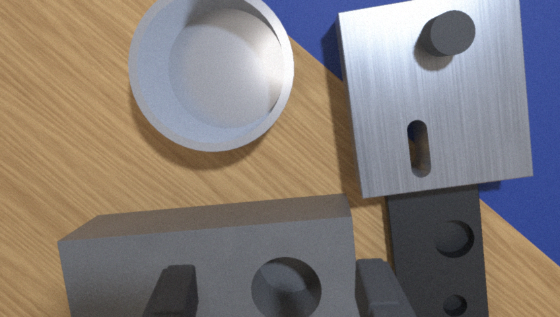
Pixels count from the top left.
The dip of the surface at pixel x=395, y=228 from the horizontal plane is 0 deg.
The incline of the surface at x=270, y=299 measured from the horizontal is 90 deg.
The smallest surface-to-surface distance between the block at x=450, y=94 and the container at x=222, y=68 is 0.027 m.
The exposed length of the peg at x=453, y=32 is 0.025 m.
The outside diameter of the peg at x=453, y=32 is 0.021 m.
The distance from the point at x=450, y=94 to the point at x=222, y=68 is 0.137 m.
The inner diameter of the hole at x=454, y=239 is 0.025 m.
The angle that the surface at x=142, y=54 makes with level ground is 89 deg.
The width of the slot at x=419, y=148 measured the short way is 0.011 m.
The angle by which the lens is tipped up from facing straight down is 10 deg.
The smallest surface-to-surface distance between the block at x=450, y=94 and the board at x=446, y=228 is 0.005 m.
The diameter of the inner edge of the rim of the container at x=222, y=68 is 0.079 m.
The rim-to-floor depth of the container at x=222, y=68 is 0.050 m.
